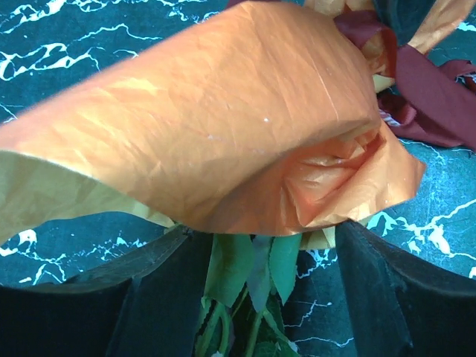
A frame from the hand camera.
Up or down: where is the orange wrapping paper at (223, 135) in the image relative to the green leaf at (231, 251)? up
Along the image's horizontal axis, which side of the jaws does the orange wrapping paper at (223, 135) fall on? left
Moving the green leaf at (231, 251) so it sits at the orange wrapping paper at (223, 135): farther from the camera, or closer to the camera? closer
